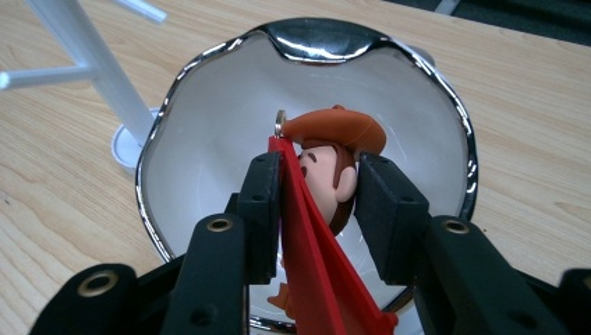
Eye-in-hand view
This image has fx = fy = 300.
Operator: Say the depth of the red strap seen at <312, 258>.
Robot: Approximately 71 mm
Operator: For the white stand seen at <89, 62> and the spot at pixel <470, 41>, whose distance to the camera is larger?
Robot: The spot at pixel <470, 41>
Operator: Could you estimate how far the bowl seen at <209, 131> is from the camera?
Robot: Approximately 163 mm
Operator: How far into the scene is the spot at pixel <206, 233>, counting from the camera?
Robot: Approximately 67 mm
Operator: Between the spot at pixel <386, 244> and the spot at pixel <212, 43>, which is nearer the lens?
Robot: The spot at pixel <386, 244>
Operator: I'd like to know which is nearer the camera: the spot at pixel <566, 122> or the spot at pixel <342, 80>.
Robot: The spot at pixel <342, 80>
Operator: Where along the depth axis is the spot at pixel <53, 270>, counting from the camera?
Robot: Approximately 195 mm
